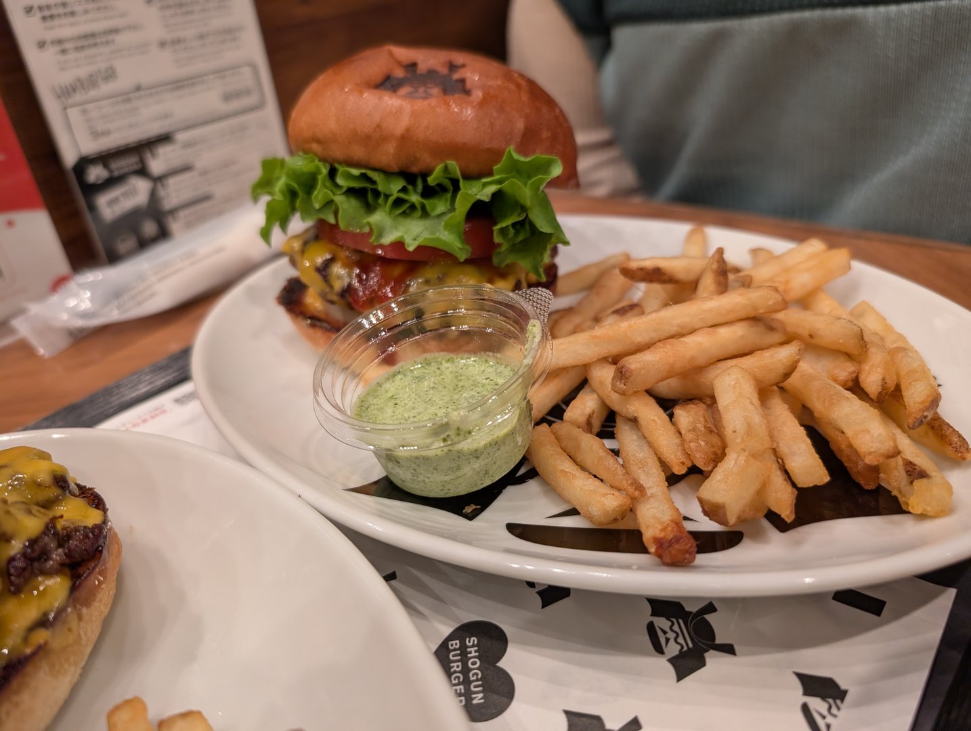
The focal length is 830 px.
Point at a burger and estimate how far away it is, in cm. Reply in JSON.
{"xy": [416, 183], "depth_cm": 30.2}
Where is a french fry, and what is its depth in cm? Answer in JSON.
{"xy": [663, 324], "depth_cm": 25.5}
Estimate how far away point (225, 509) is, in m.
0.223
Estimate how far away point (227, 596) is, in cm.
21.1
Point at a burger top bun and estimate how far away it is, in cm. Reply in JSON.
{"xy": [428, 114], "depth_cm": 28.9}
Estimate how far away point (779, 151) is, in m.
0.433
